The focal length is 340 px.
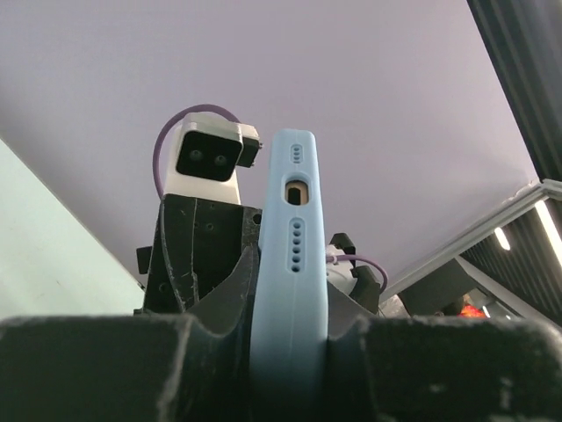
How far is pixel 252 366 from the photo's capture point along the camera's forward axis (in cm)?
6.5

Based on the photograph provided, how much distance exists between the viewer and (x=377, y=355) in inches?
1.57

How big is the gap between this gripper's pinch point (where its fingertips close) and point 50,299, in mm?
537

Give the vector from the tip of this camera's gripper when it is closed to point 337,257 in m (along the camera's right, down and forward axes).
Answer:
(0.074, 0.040, 0.311)

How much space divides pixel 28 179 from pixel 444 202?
3.054ft

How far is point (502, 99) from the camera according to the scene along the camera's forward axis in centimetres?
81.5

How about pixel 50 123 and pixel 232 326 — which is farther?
pixel 50 123

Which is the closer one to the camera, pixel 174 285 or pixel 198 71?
pixel 174 285

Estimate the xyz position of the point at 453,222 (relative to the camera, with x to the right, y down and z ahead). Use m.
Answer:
(0.448, 0.024, 0.902)

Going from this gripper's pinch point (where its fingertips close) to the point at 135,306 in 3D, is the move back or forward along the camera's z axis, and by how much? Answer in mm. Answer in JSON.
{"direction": "forward", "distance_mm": 556}

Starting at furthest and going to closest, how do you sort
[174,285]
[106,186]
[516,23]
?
[516,23]
[106,186]
[174,285]

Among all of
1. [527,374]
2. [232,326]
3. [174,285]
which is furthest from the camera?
[174,285]

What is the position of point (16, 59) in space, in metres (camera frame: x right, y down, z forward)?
(-0.517, -0.298, 0.657)

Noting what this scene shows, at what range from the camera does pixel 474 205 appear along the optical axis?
35.21 inches

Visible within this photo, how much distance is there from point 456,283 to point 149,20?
102.7 cm

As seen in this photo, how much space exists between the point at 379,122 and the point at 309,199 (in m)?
0.750

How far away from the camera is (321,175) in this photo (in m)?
0.813

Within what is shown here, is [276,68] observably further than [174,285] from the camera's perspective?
Yes

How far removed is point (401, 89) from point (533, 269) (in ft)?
14.766

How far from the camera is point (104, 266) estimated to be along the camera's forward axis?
0.692m

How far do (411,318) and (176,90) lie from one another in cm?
76.5

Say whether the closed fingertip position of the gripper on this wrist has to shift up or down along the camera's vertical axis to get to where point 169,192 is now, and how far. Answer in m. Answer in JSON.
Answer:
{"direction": "up", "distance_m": 0.034}

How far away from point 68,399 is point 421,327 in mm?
34

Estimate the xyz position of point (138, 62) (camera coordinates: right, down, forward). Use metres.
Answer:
(-0.294, -0.304, 0.686)

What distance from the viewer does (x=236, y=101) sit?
73.3cm

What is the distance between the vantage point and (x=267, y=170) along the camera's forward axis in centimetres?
79.1

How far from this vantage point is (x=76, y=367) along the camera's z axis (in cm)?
3.2
